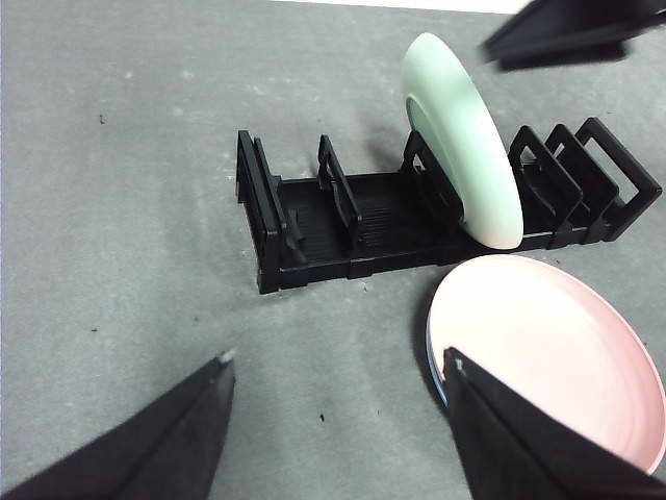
A crop window starts centred on the image; to move it farther from the pink plate @ (547,349), should it slide left or right?

left

If a hook dragged the green plate @ (462,141) horizontally until it reached the nearer side edge of the picture, would it move right or left?

right

